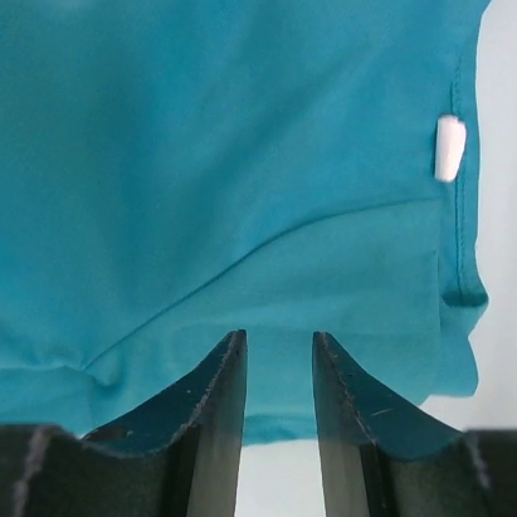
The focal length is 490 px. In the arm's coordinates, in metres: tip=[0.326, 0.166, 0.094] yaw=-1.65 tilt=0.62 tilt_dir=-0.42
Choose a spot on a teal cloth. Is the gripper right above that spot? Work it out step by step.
Teal cloth: at (130, 170)
Spot straight below the gripper: (245, 280)
Offset right in the picture: about -0.043 m
Offset up in the picture: about 0.048 m
Picture right, in the arm's axes = (cos(yaw), sin(yaw)) = (cos(-1.65), sin(-1.65)) = (-0.079, -0.997)
Picture up, in the arm's axes = (-sin(yaw), cos(yaw)) = (0.997, -0.079)
Move = offset right * picture right + offset up * picture up = -0.043 * (-0.079, -0.997) + 0.048 * (0.997, -0.079) = (0.051, 0.039) m
New position = tip + move = (0.326, 0.166) + (0.051, 0.039) = (0.377, 0.205) m
Distance to move = sqrt(0.051^2 + 0.039^2) = 0.064 m
Lined up (within 0.02 m)? 0.064 >= 0.02, so no
